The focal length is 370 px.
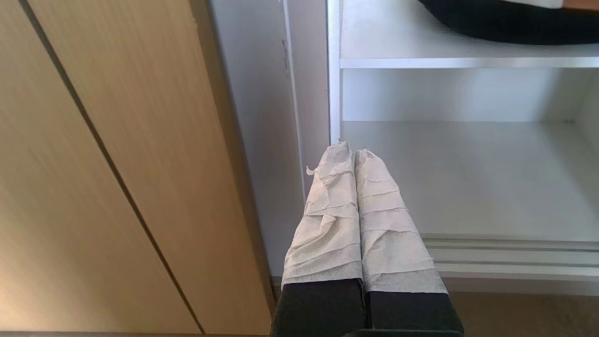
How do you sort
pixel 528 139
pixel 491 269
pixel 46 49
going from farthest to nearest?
pixel 528 139 > pixel 491 269 > pixel 46 49

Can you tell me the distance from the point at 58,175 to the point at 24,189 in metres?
0.069

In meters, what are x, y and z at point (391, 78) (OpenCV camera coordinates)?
(0.292, -0.284, 1.160)

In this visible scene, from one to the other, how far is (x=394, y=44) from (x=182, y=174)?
43.6cm

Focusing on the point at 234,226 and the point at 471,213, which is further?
the point at 471,213

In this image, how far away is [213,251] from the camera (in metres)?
0.609

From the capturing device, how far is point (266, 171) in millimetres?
635

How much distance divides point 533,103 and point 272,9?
1.061 m

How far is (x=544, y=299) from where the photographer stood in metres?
0.825

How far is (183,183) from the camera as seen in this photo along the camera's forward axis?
50.6 centimetres

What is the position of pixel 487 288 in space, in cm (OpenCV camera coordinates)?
(44.6, 28.5, 84.7)

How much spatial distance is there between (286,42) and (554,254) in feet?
2.622

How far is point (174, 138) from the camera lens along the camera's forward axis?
45.3 centimetres

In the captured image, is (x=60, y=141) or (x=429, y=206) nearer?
(x=60, y=141)

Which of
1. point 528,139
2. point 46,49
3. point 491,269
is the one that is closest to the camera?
point 46,49

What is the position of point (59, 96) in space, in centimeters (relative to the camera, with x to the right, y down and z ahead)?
(-27.1, -8.1, 42.8)

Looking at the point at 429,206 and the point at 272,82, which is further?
the point at 429,206

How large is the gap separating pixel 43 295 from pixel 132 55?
2.033 ft

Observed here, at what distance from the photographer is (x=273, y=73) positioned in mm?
517

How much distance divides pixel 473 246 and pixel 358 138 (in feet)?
1.603

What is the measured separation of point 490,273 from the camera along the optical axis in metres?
0.820

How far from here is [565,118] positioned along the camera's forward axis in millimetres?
1188

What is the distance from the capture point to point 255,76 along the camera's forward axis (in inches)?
20.49
